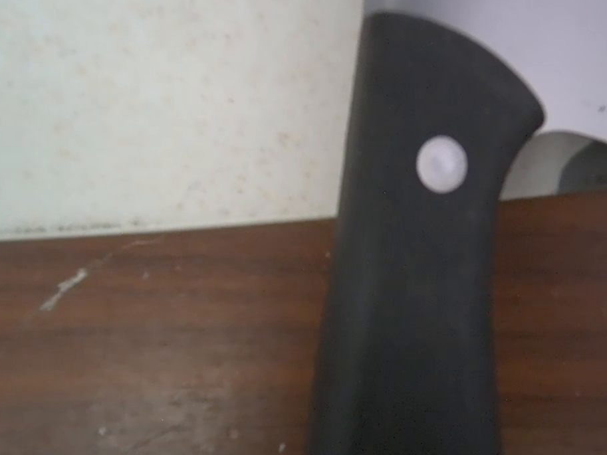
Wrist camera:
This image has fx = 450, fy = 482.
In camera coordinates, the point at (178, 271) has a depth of 0.104 metres.
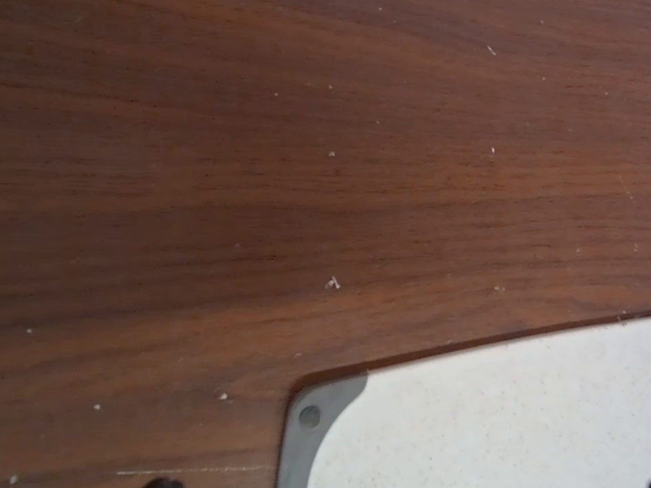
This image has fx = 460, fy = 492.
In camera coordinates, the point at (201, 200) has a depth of 0.178 metres.
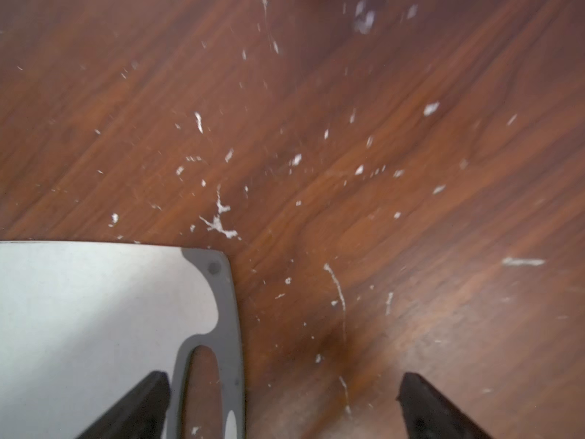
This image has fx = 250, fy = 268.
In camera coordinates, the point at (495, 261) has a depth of 0.127 metres.
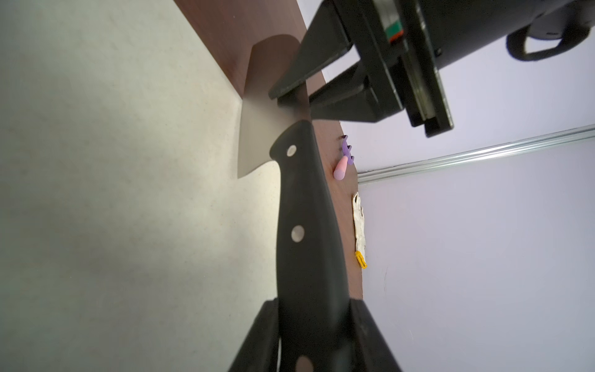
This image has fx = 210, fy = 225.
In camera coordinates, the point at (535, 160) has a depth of 0.668 metres.
